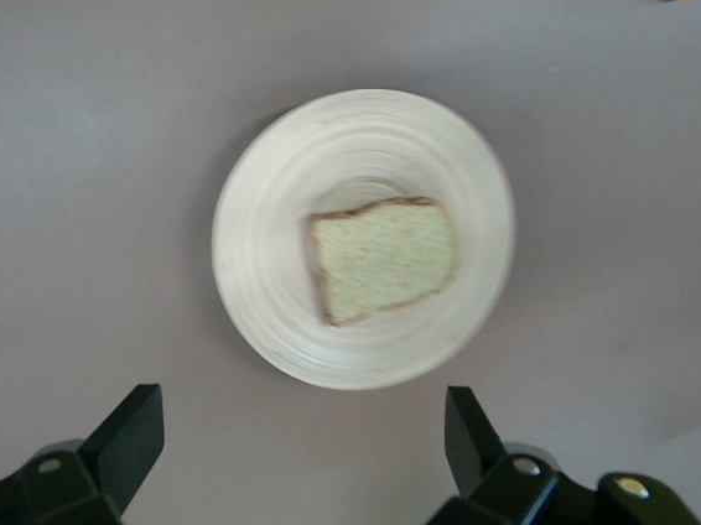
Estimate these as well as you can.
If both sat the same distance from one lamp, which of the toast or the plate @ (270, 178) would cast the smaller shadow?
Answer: the toast
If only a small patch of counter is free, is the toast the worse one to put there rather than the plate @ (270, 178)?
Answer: no
